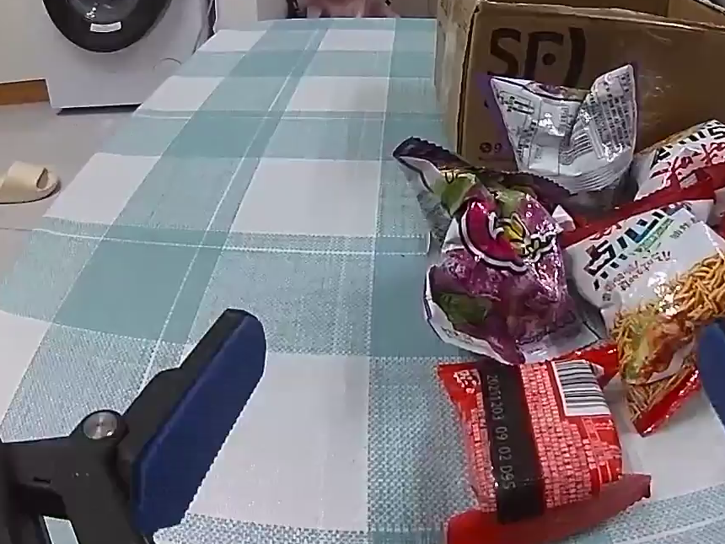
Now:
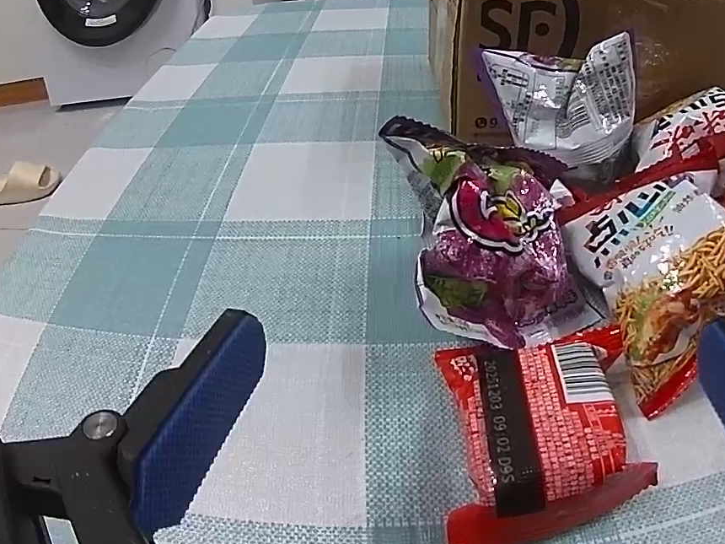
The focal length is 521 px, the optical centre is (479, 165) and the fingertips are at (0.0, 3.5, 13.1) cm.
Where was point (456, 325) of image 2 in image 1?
[461, 339]
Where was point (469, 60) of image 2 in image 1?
[477, 86]
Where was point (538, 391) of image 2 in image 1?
[538, 404]
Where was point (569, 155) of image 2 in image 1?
[571, 182]
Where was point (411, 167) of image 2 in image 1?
[423, 187]
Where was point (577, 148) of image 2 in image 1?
[579, 176]
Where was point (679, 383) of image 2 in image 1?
[672, 401]
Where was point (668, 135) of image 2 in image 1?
[667, 165]
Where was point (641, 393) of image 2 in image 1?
[636, 410]
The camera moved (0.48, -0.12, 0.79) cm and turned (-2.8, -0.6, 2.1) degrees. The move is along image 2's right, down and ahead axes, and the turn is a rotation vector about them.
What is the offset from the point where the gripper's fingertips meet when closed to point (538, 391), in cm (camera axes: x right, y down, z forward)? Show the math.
Same point in image 1: (538, 404)
Lens distortion: too large to triangulate
Depth ≈ 14.0 cm
Right of the camera ≈ 1.7 cm
Down from the camera ≈ 6.5 cm
Offset = (right, down, depth) − fingertips = (1.7, 6.5, 14.0) − (0.0, 3.5, 13.1) = (1.7, 3.0, 0.9) cm
Would closing now pinch that exact spot? no
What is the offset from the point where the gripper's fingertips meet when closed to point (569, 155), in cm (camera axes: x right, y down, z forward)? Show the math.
Same point in image 1: (571, 182)
Lens distortion: small
Corrected for the turn = (571, 182) rotated by (2.8, 0.6, -2.1) degrees = (577, 153)
Disparity in x = 577 − 569 = 8 px, too small to triangulate
Depth ≈ 24.0 cm
Right of the camera = (x − centre x) × depth ÷ focal length = (569 − 479) × 24.0 ÷ 521 = 4.1 cm
Down from the camera = (y − centre y) × depth ÷ focal length = (155 − 165) × 24.0 ÷ 521 = -0.5 cm
Offset = (right, down, depth) − fingertips = (4.1, -0.5, 24.0) − (0.0, 3.5, 13.1) = (4.1, -4.0, 10.9) cm
Would closing now pinch that exact spot? no
